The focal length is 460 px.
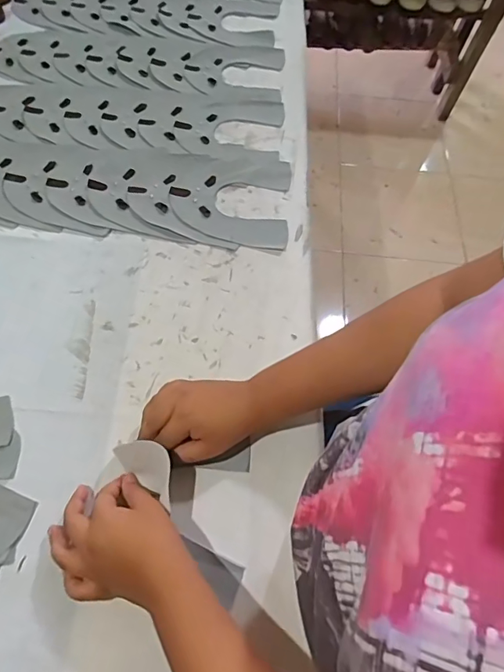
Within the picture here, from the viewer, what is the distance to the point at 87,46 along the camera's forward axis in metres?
0.737

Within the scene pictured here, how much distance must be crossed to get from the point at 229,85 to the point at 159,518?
65.4 centimetres

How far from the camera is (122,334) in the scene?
1.742 ft

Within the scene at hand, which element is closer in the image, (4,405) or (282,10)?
(4,405)

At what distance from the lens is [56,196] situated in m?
0.603

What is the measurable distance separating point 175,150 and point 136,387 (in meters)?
0.362

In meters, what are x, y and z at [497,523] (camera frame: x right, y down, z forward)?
(0.083, 0.063, 0.174)

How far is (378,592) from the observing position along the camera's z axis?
7.98 inches

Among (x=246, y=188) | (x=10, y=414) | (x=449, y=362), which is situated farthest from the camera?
(x=246, y=188)

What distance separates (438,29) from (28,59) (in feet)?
5.071

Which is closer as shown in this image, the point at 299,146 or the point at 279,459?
the point at 279,459

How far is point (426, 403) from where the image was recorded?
0.222m

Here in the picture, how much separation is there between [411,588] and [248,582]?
0.290 metres

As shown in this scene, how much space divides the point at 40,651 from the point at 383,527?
0.354 meters

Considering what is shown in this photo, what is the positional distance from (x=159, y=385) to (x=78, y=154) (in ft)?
1.251

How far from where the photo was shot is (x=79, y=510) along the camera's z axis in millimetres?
425

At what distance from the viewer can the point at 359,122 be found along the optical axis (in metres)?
1.755

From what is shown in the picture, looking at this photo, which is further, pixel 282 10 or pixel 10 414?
pixel 282 10

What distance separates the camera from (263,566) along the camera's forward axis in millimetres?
448

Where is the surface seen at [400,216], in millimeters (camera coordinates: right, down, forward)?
(520, -436, 1633)

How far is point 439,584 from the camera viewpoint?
0.582 ft

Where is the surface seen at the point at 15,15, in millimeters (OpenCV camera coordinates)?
(-445, -603, 772)

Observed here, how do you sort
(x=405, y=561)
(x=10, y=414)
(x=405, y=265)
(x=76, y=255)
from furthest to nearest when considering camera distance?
1. (x=405, y=265)
2. (x=76, y=255)
3. (x=10, y=414)
4. (x=405, y=561)
